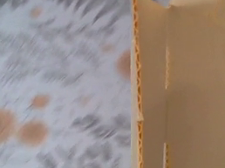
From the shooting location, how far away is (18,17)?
0.45m

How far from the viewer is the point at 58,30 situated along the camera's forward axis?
439 millimetres

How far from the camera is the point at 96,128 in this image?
37.0 centimetres

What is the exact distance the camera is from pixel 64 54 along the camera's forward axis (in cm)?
42.0

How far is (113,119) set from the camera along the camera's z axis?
0.38 metres

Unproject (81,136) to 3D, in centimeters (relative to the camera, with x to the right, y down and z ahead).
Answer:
(-3.3, 5.6, 36.7)

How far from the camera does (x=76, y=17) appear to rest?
1.472 feet

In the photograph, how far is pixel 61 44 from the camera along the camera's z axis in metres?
0.43

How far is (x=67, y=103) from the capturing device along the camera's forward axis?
0.39 m

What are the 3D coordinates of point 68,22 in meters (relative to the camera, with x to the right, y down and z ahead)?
(-0.057, -0.080, 0.446)

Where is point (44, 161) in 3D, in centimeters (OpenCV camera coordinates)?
(-7.0, 8.0, 35.4)

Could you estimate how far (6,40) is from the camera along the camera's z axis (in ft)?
1.42
